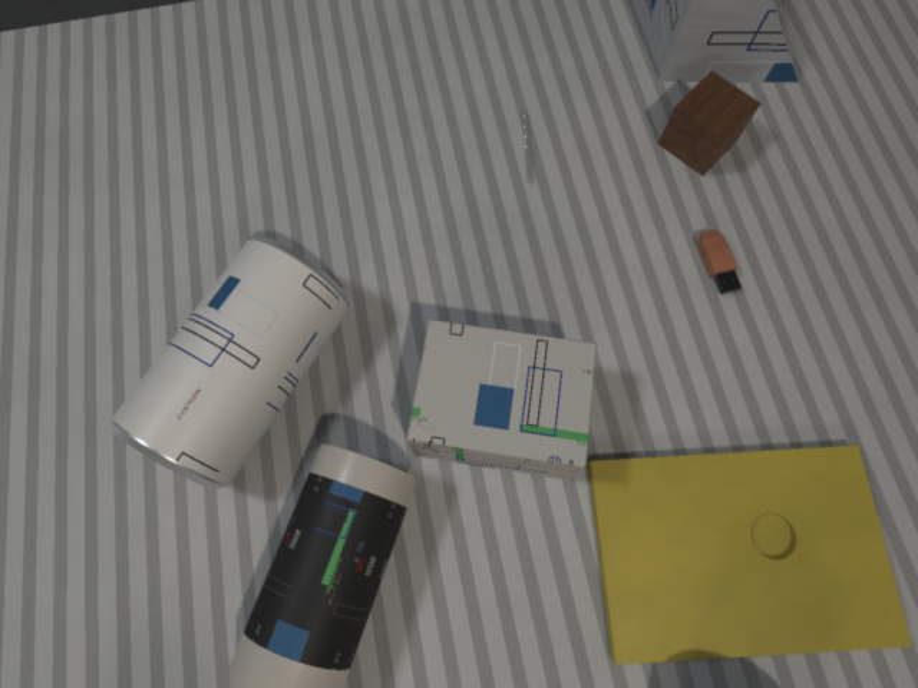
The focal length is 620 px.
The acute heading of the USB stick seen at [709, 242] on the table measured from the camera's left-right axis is 76°.
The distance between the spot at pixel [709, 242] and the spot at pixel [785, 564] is 19 centimeters.
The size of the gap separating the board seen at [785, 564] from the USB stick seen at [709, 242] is 10 centimeters.
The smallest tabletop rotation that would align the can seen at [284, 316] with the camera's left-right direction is 60°.
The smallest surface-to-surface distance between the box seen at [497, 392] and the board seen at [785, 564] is 1 centimeter.
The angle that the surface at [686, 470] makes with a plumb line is 90°.
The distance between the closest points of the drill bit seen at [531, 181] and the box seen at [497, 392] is 12 centimeters.
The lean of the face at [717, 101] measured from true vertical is 90°.
